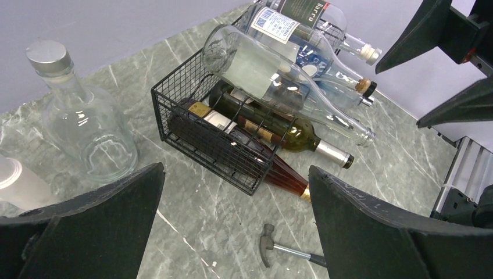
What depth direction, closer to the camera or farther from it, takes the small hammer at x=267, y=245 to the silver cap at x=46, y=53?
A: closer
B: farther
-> A: closer
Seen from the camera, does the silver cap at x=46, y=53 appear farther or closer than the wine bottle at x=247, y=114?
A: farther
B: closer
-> B: closer
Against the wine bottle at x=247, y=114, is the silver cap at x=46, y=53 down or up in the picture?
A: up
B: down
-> A: up
